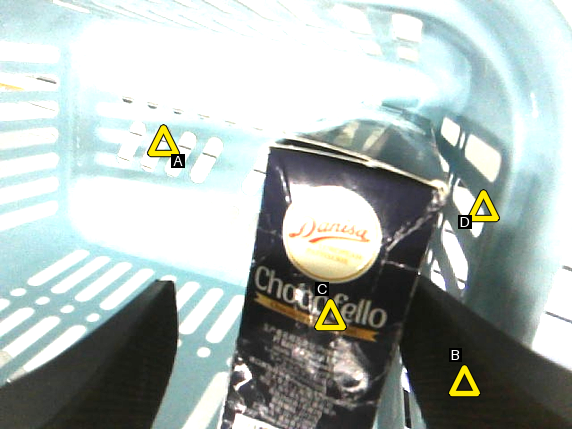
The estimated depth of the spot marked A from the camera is 27.8 centimeters.
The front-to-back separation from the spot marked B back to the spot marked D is 3.8 centimeters.
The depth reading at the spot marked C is 10.0 centimeters.
